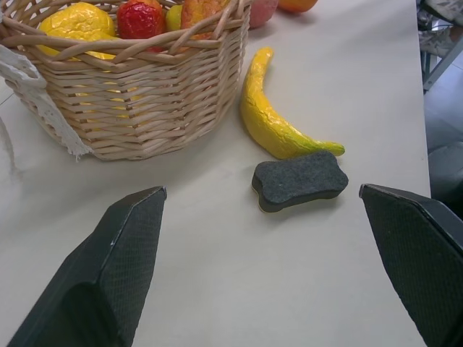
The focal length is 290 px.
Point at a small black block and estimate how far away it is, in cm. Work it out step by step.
Location: (285, 183)
Edge pixels: (255, 190), (340, 169)
Size in pixels = sqrt((340 - 255)^2 + (190 - 169)^2) = 88 px
Real size ≈ 6.8 cm
Depth = focal length * real size / size in pixels = 290 * 6.8 / 88 = 22.4 cm
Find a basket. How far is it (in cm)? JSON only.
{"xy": [140, 104], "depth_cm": 19.2}
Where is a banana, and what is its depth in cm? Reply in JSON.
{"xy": [270, 130], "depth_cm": 24.1}
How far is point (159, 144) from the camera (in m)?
0.226
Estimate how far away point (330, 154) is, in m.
0.228
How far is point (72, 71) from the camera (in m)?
0.167
